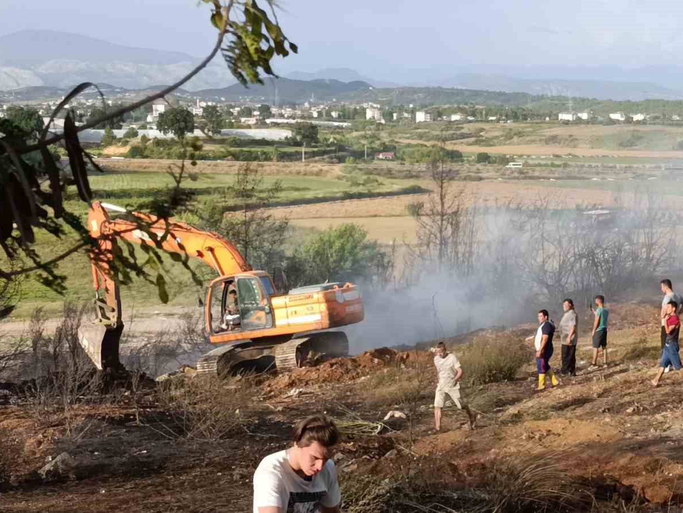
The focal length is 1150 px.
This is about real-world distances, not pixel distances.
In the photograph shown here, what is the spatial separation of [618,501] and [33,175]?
6.61 metres

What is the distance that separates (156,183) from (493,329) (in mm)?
35395

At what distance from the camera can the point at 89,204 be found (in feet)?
17.8

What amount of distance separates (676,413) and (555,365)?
6.54 m

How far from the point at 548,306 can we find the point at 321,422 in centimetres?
3473

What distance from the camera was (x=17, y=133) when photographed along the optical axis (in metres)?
5.47

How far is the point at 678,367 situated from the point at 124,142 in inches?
412

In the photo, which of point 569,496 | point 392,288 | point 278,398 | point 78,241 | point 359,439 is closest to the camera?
point 78,241

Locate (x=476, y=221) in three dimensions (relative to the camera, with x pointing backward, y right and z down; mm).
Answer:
(-58333, 6809, -1771)

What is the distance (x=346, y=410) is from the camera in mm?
16219

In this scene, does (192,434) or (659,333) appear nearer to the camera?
(192,434)

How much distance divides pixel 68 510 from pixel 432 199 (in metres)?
48.0

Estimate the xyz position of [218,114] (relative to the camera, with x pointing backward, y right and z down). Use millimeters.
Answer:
(-7924, -842, -971)

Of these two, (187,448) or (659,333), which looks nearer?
(187,448)

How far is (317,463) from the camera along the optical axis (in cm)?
554

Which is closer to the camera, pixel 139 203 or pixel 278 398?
pixel 139 203

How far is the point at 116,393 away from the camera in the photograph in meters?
19.2

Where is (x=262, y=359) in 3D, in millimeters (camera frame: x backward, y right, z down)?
(-23683, -1617, 2119)

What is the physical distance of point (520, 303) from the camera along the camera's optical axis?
42178 millimetres

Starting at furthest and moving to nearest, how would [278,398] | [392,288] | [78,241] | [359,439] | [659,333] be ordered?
[392,288] → [659,333] → [278,398] → [359,439] → [78,241]

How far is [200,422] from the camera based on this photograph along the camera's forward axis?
14.9 metres

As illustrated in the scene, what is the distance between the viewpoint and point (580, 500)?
387 inches

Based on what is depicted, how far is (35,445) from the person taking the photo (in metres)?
14.2
